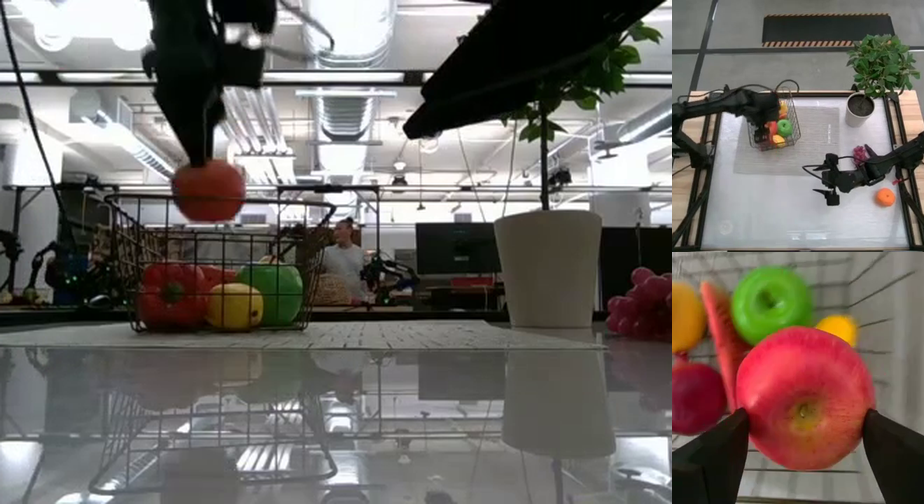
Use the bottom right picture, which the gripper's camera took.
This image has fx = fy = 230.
Q: Is the gripper currently to the right of the watermelon slice at (719, 336), so that it must move left?
A: Yep.
Q: For the TCP to reach the green apple at (771, 302), what translation is needed in the TCP frame? Report lengths in inches. Roughly is fine.
A: 1 inch to the left, 2 inches up and 4 inches forward to reach the green apple at (771, 302).
Q: Determine the left-right offset of the dark red fruit at (689, 398) from the fingertips. Report lengths in inches. Roughly is fine.
A: 4 inches to the left to line up with the dark red fruit at (689, 398).
Q: How big is the gap between the gripper tips and the lemon at (839, 327)? Report lengths in inches. Roughly is fine.
A: It's 5 inches.
Q: Estimate the camera's range to the dark red fruit at (689, 398). Report lengths in inches. Roughly is fine.
A: About 8 inches.
